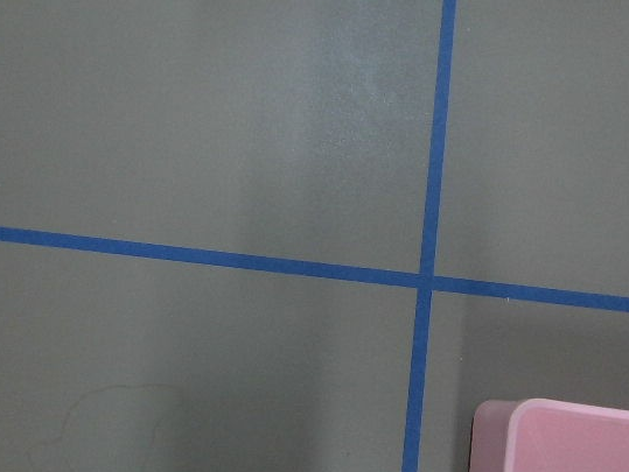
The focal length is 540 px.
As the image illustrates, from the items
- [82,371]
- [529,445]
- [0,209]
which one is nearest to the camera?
[529,445]

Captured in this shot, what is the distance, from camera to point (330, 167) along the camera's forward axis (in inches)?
15.41

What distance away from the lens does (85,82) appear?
41.1cm

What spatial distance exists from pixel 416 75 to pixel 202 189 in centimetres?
18.0

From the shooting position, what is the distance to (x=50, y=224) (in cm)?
38.9

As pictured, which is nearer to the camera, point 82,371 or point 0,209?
point 82,371

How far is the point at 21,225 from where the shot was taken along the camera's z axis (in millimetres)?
390

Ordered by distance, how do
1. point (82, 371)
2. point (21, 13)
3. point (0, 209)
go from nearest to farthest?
point (82, 371) < point (0, 209) < point (21, 13)

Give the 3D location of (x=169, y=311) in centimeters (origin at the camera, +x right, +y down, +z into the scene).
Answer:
(-10.0, 5.2, 37.4)

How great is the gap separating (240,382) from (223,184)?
5.51 inches

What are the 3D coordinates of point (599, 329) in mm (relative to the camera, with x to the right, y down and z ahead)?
(193, 63, 362)

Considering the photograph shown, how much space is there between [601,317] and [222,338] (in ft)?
0.85

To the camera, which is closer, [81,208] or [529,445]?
[529,445]

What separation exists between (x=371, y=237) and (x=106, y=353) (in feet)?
0.65

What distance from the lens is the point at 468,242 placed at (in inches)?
14.85

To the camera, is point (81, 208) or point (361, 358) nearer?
point (361, 358)

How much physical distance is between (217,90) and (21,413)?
263 millimetres

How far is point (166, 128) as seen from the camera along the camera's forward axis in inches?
15.79

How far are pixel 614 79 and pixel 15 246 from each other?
17.82 inches

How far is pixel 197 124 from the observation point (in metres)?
0.40

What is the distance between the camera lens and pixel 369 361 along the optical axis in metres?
0.36

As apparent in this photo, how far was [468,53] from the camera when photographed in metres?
0.41

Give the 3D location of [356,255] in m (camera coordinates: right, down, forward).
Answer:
(0.029, 0.014, 0.378)
